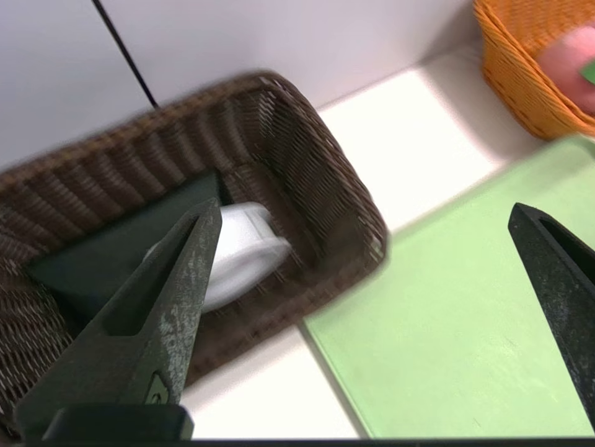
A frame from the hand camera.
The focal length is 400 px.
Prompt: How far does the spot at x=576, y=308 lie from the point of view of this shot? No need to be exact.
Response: 3 in from the camera.

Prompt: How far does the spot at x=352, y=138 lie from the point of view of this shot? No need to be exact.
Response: 17 in from the camera.

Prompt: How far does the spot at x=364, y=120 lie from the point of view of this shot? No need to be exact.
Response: 18 in from the camera.

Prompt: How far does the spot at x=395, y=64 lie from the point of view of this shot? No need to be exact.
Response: 18 in from the camera.

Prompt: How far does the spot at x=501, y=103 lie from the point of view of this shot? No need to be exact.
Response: 18 in from the camera.

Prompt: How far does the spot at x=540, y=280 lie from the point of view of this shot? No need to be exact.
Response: 4 in from the camera.

